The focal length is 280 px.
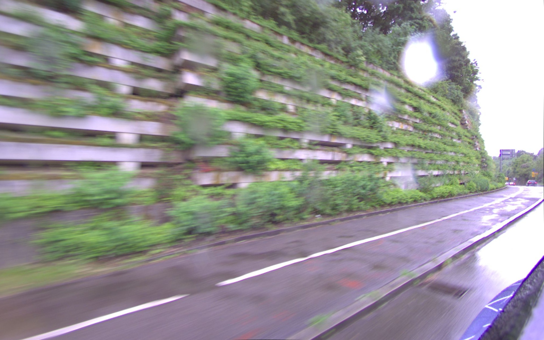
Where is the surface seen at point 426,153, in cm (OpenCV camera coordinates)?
(782, -63, 1389)

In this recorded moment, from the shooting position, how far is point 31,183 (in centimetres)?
456

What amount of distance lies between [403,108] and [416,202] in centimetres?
535

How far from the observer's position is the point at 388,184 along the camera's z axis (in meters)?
10.9

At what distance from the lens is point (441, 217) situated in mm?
8103

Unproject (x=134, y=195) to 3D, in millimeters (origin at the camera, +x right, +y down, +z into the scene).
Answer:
(-2547, 516, 5338)

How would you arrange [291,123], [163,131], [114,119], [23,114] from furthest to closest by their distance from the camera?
[291,123] > [163,131] > [114,119] > [23,114]

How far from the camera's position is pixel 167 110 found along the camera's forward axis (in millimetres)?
6624

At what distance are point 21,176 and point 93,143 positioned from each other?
1.16 meters

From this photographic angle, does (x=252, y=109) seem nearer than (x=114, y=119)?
No

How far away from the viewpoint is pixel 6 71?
16.6 feet

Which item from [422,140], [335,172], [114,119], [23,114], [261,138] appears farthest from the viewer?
[422,140]

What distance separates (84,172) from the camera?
16.8 feet

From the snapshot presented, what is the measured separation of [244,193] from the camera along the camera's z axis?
5.59m

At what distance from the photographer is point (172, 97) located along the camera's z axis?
7.05 meters

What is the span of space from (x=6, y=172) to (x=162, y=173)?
2.37 meters

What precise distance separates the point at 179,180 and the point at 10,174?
8.76 feet

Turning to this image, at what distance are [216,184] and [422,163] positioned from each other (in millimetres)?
11239

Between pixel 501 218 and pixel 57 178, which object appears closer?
pixel 57 178

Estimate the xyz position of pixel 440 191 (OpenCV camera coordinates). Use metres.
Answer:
(7.84, 1.08, 12.81)

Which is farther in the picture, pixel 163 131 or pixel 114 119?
pixel 163 131

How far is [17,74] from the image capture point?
16.5 ft

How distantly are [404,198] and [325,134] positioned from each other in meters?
3.97
